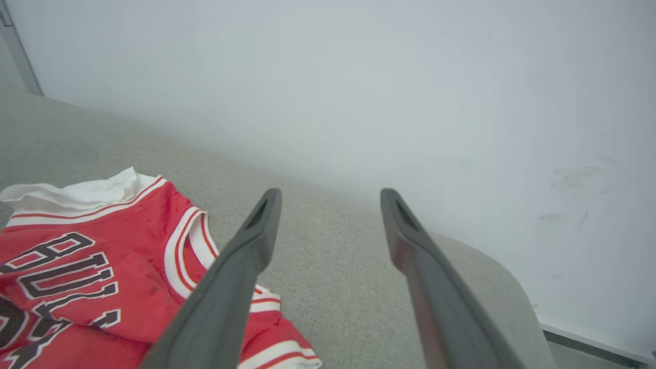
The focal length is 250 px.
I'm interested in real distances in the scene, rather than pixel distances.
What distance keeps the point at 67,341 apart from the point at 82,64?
770 millimetres

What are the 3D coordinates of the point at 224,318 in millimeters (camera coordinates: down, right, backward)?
(34, -26, -62)

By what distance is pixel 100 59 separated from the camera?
598mm

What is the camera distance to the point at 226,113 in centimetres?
57.4

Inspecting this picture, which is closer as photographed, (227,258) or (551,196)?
(227,258)

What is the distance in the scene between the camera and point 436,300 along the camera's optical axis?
0.064 meters

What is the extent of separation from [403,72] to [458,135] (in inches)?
6.09

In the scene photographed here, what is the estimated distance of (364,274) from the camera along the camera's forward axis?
0.309m

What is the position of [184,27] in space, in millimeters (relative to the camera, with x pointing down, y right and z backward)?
(-320, -294, -501)

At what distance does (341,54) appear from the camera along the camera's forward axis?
449 mm

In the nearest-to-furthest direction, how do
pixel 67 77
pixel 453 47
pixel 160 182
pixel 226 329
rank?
pixel 226 329, pixel 160 182, pixel 453 47, pixel 67 77

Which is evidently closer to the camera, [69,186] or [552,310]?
[69,186]

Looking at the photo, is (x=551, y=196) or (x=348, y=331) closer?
(x=348, y=331)

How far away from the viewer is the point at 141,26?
20.67 inches

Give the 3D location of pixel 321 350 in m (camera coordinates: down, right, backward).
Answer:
(0.156, -0.005, -0.230)

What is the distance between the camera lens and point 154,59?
55.7 cm

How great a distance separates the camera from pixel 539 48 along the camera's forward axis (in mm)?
369

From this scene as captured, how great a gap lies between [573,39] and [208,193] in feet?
1.931

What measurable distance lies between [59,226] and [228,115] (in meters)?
0.380

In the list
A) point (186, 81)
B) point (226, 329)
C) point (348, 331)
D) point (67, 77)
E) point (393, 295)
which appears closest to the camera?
point (226, 329)

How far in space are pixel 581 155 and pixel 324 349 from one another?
0.531m

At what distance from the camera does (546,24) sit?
1.156 ft

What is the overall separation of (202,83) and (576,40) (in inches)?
26.84
